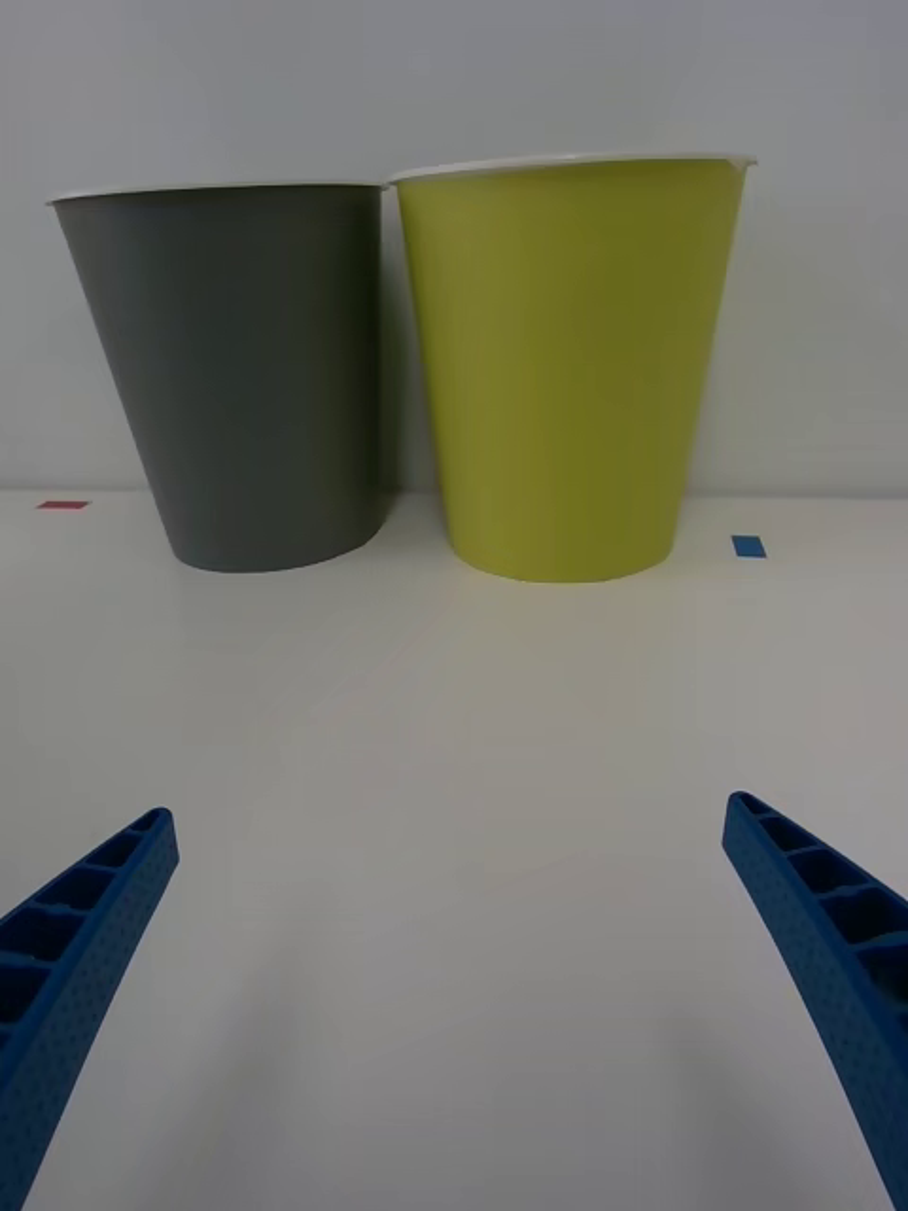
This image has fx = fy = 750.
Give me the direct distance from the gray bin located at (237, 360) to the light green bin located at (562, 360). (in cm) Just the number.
18.6
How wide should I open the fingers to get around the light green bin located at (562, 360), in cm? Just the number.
16.8
